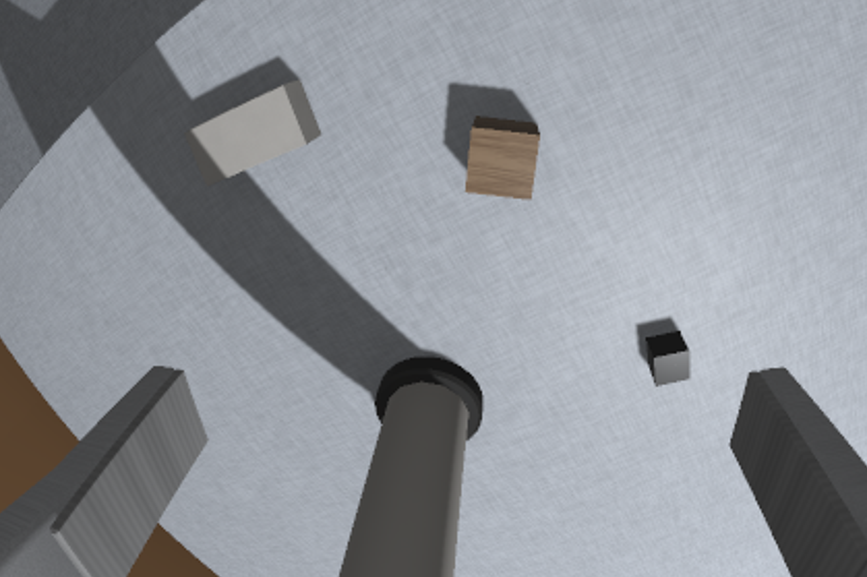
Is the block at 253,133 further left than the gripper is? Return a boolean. True
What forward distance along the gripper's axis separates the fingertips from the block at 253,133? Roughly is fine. 260 mm
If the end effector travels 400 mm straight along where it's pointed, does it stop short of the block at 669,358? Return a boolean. False
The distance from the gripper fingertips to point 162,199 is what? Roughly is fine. 401 mm
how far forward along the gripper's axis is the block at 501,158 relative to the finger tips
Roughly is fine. 250 mm
